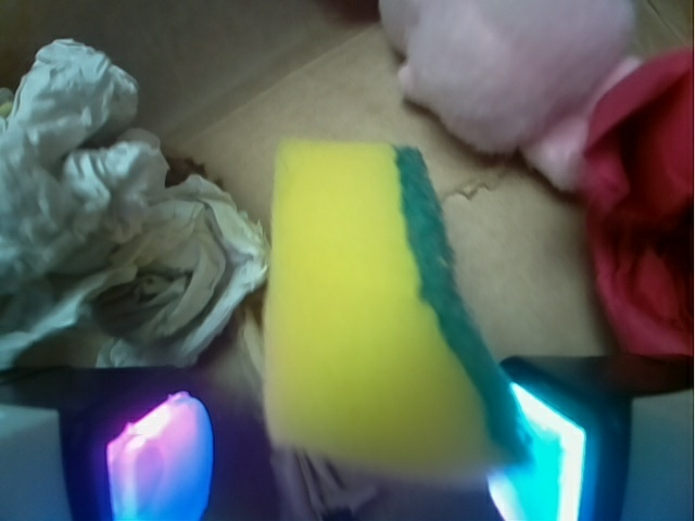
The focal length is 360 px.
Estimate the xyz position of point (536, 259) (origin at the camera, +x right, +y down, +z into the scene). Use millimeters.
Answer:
(48, -1, 82)

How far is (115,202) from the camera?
0.159 ft

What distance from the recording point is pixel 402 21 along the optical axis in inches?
3.14

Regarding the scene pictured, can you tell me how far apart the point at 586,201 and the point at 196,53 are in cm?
11.6

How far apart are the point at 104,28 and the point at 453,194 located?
4.21 inches

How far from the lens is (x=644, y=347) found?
0.209 ft

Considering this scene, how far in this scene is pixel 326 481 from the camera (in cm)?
7.3

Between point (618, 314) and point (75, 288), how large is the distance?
0.098 metres

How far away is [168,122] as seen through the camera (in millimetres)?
110

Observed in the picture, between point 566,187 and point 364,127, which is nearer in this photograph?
point 566,187

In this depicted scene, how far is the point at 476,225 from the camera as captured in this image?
0.086 m

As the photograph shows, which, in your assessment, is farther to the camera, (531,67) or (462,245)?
(462,245)

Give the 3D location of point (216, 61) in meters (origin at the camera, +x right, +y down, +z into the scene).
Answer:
(-0.035, -0.064, 0.108)

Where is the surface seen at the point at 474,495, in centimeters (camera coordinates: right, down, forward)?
(2.9, 4.6, 6.8)

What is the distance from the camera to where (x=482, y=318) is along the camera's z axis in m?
0.081

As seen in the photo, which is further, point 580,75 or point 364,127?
point 364,127

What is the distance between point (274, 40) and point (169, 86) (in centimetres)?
3.6

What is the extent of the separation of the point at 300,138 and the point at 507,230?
61 mm

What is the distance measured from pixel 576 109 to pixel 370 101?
53 mm

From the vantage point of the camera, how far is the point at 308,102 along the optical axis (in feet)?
0.343

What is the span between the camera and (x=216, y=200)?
0.074 meters
